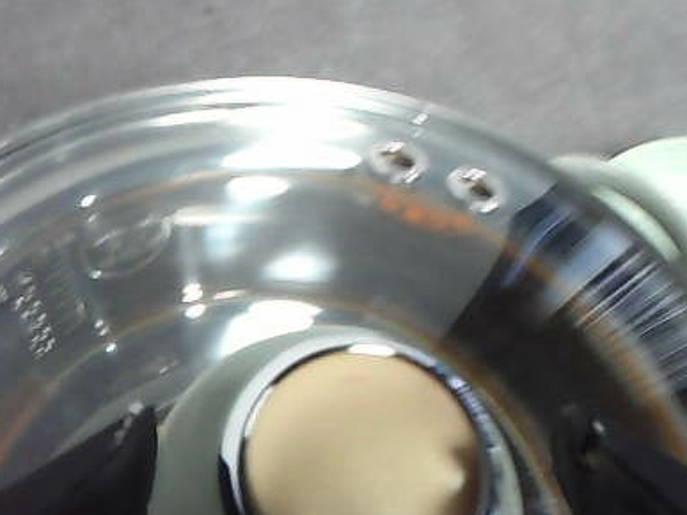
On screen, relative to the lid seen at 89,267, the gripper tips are lower.
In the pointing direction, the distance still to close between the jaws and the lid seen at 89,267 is 3.5 in.
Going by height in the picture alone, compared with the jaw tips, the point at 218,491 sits lower.
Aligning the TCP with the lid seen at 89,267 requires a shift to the left.
